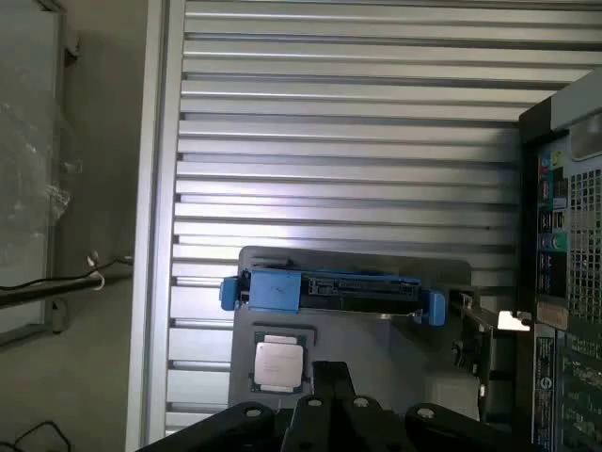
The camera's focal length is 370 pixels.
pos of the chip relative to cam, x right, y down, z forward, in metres (-0.019, 0.116, 0.322)
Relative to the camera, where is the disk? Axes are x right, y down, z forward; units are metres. (0.029, 0.029, 0.192)
